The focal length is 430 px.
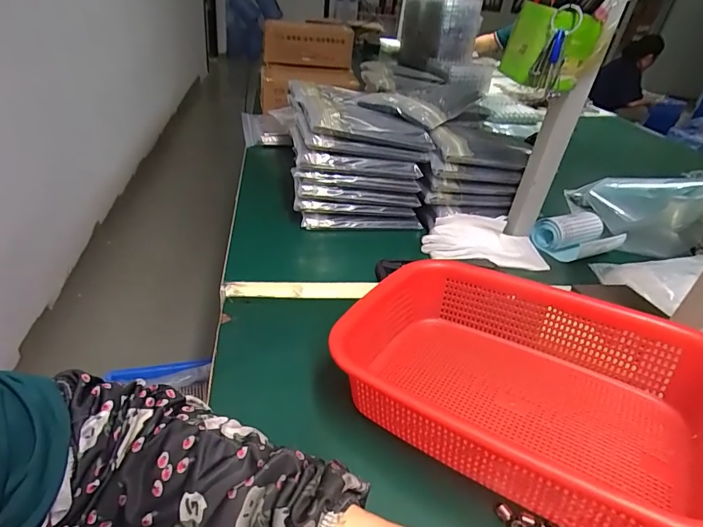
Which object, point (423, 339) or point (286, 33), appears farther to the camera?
point (286, 33)

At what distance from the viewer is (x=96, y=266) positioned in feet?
6.129

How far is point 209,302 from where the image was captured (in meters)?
2.121

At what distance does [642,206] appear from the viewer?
751 millimetres

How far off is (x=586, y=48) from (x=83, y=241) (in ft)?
6.041

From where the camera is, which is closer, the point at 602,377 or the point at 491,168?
the point at 602,377

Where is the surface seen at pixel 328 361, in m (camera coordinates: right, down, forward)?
(-0.026, 0.103, 0.447)

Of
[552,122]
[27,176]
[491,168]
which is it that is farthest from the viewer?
[27,176]

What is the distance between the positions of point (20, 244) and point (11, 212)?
134 mm

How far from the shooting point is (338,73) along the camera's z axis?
4.360 feet

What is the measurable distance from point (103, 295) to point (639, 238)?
1.841 metres

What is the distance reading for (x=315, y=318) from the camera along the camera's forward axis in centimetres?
48.7

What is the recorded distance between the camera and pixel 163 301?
1.933m

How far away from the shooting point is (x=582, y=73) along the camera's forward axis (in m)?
0.541

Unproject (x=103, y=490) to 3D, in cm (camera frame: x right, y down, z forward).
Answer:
(-15.6, 14.2, 25.7)

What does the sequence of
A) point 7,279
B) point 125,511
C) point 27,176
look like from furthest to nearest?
point 7,279 → point 27,176 → point 125,511

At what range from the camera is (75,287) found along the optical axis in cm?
167.1

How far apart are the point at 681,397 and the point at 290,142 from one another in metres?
0.847

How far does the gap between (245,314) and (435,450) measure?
0.250 metres

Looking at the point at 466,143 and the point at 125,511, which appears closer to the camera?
the point at 125,511

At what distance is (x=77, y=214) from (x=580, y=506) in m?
1.899

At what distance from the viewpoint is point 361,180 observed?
652mm

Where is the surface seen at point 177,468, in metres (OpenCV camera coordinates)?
(-0.109, 0.128, 0.260)
